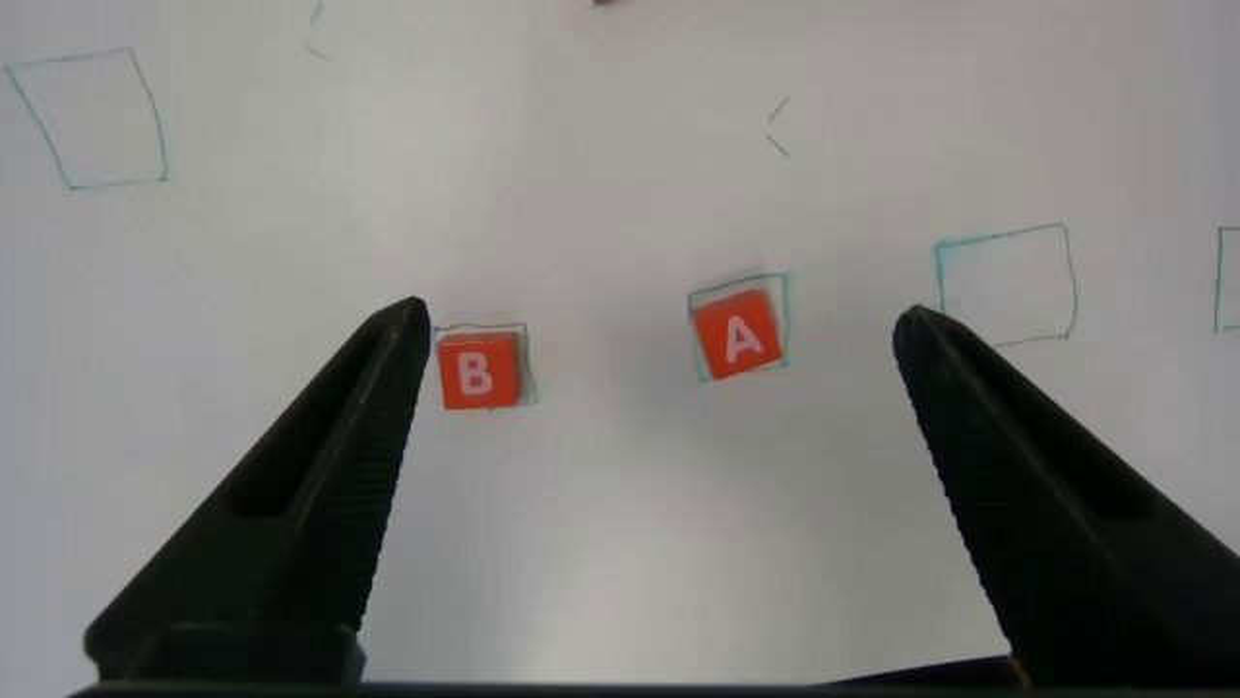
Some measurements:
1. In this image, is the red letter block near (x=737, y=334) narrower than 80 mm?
yes
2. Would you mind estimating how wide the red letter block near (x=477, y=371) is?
31 mm
